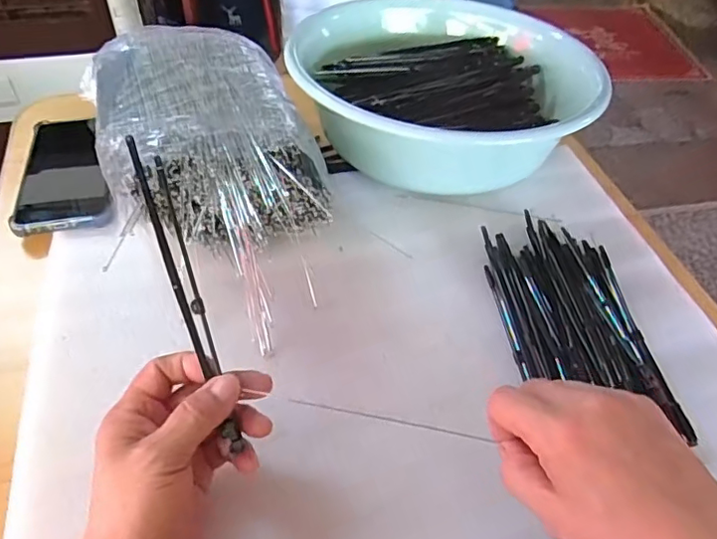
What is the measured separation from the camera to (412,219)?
50.8 centimetres

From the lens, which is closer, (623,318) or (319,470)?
(319,470)

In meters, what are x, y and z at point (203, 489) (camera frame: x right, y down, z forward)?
(-0.092, 0.131, 0.331)

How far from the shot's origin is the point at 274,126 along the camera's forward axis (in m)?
0.436

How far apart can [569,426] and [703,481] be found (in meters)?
0.064

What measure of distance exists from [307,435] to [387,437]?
5.3cm

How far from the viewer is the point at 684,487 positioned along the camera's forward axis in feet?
0.801

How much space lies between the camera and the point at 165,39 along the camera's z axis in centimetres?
51.5

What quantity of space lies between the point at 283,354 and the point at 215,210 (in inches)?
4.62

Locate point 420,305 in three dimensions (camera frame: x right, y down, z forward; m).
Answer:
(0.049, 0.029, 0.447)

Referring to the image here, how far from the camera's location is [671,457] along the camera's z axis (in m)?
0.252

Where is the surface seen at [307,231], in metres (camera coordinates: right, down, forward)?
(-0.044, -0.033, 0.483)

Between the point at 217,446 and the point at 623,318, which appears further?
the point at 623,318

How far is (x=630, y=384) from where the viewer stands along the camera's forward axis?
1.243ft

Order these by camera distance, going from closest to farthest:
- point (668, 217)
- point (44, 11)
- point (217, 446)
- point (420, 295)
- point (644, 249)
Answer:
point (217, 446) < point (420, 295) < point (644, 249) < point (44, 11) < point (668, 217)

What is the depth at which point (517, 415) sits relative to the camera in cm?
27.6

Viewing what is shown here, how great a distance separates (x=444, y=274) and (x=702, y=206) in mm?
1589

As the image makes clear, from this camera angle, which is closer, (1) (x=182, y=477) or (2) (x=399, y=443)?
(1) (x=182, y=477)

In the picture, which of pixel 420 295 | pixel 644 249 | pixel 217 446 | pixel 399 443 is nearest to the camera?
pixel 217 446

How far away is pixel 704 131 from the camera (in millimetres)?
1945

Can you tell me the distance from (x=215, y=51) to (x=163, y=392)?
33.8 centimetres

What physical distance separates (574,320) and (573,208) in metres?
0.156

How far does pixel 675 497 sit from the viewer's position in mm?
239
